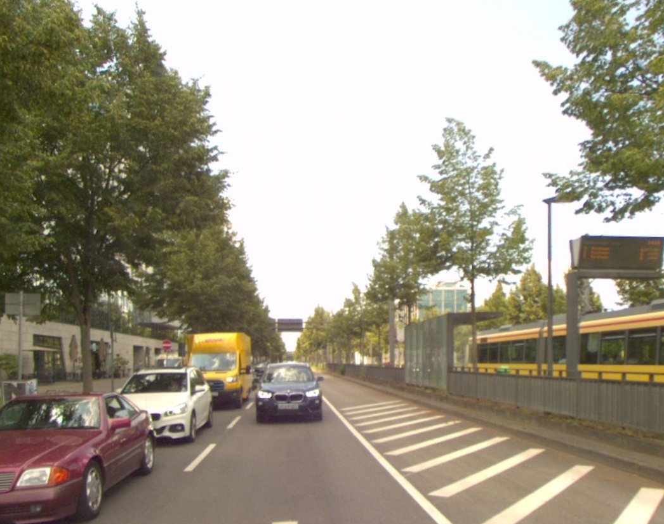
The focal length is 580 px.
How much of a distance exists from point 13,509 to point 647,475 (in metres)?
7.29

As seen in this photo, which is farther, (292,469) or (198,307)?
(198,307)

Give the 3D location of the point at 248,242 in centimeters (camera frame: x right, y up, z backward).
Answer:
(-547, 109, -3850)

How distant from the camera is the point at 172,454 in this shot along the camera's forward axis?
34.9 feet

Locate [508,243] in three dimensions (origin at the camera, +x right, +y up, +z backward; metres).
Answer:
(4.99, 0.44, -16.93)

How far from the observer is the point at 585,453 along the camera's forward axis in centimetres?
882

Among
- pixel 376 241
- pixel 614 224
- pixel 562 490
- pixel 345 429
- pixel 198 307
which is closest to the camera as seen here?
pixel 562 490

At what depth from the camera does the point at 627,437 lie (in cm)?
865

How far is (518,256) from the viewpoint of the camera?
59.1 ft

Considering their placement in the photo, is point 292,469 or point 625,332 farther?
point 625,332

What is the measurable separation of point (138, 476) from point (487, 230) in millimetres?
14772

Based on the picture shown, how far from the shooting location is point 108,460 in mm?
6269

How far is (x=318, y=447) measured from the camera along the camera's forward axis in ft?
36.7

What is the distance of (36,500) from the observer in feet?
16.4

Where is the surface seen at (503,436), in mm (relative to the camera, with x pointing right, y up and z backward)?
(3590, -3645, -11724)

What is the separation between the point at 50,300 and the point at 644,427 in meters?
17.2

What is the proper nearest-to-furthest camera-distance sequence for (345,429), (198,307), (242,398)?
(345,429), (242,398), (198,307)

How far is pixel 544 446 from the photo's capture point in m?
9.85

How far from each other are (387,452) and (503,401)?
483cm

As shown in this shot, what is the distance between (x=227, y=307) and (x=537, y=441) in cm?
2697

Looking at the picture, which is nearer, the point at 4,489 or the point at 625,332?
the point at 4,489

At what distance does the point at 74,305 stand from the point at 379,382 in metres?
18.6

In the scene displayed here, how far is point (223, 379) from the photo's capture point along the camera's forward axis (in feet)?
64.1
